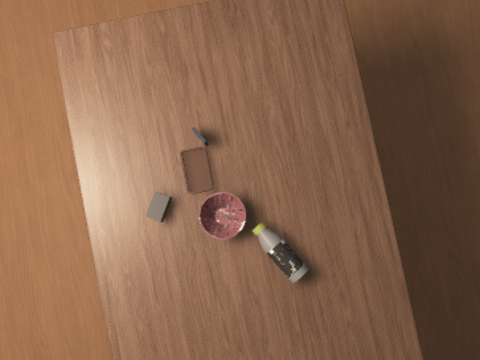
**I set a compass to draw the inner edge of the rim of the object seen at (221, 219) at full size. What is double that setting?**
9.3 cm

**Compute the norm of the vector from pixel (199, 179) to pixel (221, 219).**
9.9 cm

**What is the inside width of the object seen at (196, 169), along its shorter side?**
4.8 cm

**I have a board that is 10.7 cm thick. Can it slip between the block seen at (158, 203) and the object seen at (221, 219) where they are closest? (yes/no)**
no

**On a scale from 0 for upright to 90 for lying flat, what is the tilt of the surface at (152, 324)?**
90 deg

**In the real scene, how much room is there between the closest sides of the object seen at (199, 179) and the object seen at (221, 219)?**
2.7 cm

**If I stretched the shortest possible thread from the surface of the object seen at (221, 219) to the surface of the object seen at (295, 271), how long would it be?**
2.3 cm

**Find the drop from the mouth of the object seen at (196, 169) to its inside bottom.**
0.8 cm

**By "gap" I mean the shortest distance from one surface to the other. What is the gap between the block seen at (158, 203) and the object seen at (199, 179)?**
3.6 cm

